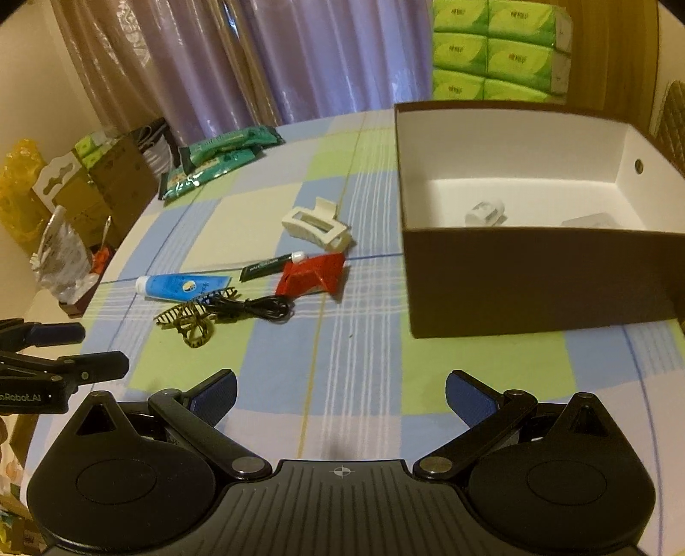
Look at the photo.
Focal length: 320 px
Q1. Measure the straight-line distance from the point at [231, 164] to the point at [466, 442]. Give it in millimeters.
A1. ~617 millimeters

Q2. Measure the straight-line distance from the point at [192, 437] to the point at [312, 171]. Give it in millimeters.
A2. ~483 millimeters

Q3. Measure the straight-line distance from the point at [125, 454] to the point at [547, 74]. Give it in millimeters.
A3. ~611 millimeters

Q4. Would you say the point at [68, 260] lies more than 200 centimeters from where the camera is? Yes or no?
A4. No

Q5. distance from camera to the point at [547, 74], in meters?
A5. ~0.337 meters

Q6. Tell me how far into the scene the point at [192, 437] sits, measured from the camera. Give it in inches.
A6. ~2.6 inches

